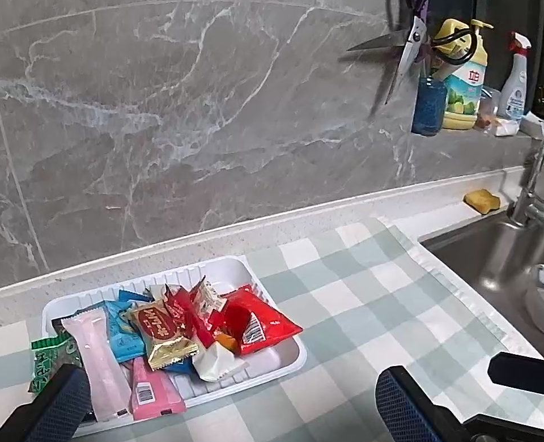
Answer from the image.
### Given the spot at (423, 222) and the spot at (285, 154), return the one farther from the camera.
spot at (423, 222)

### Determine whether the pale pink stick at (98, 365) is located at a distance greater than 12 centimeters from the camera. Write 1 for yes and 0 for no.
1

### If you measured straight from the spot at (415, 366) to the red bag at (262, 323) with a ruler, what would you get, in centimeters? Just the number.
19.8

### How far back from the lens is the pink sachet at (152, 394), in centimeters? Just the number.
27.7

### Give me the depth of the white tray at (282, 368). Report lengths in centimeters. Just the number.
32.4

### depth from camera for the red bag at (262, 323)
Report lengths in centimeters. Just the number.
33.6

